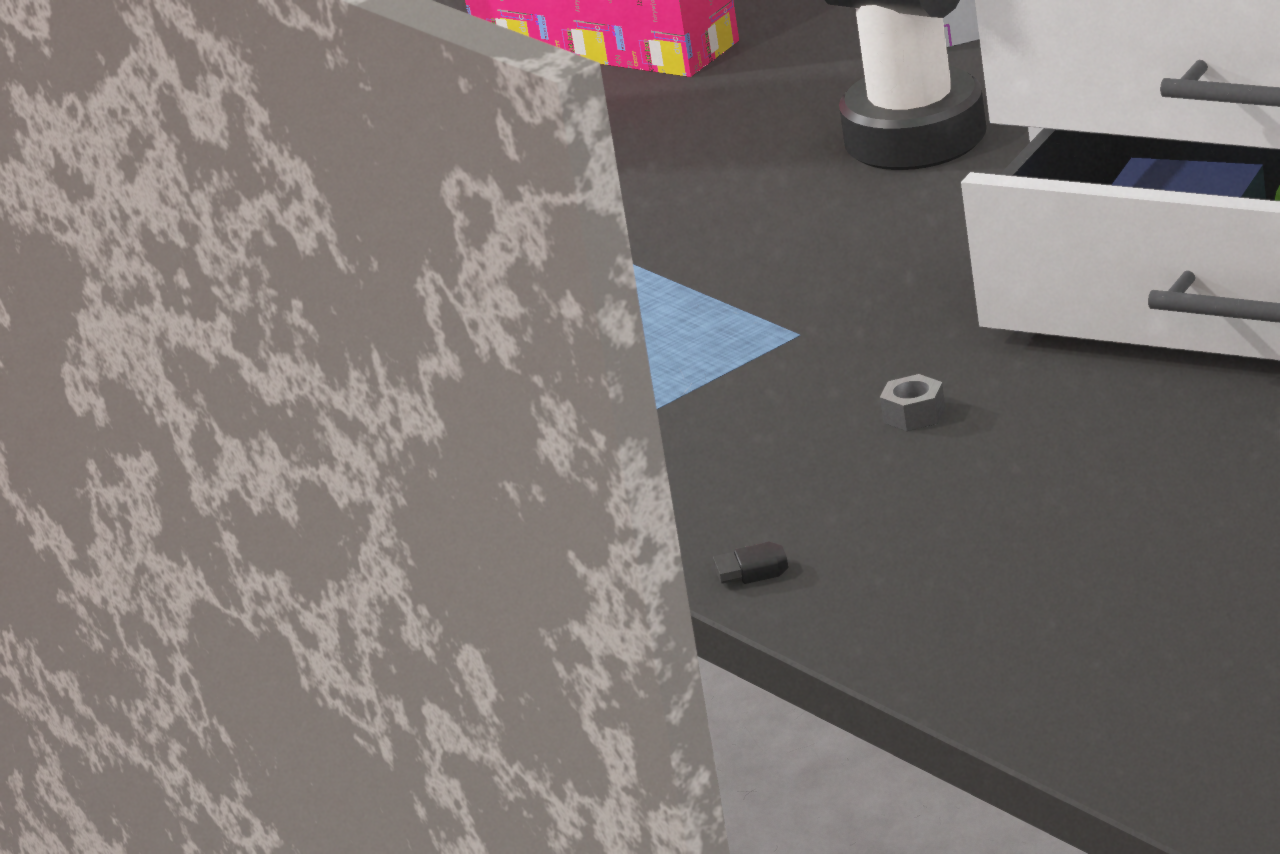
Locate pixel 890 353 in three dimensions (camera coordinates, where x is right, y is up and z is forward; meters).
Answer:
(0.147, 0.043, 2.820)

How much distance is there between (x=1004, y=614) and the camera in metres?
2.541

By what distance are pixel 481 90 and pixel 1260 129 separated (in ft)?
3.271

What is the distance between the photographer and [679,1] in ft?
10.442

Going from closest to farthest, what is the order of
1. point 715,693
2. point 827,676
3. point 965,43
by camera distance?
point 827,676 → point 965,43 → point 715,693

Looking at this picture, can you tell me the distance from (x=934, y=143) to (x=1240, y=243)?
37.4 centimetres

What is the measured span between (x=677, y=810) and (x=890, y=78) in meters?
1.195

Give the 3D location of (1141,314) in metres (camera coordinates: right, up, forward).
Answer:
(0.286, 0.064, 2.745)

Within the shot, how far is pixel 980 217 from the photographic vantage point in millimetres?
2766

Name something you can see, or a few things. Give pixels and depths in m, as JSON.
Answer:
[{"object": "plug", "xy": [751, 563], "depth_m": 2.603}]

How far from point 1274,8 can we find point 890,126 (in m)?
0.413

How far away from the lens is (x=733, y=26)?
3241mm

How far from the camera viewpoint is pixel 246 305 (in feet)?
6.595

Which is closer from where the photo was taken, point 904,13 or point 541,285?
point 541,285

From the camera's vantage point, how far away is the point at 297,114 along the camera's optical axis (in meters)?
1.909

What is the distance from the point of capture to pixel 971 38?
125.65 inches

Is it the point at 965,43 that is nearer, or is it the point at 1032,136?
the point at 1032,136

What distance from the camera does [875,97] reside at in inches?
119.66
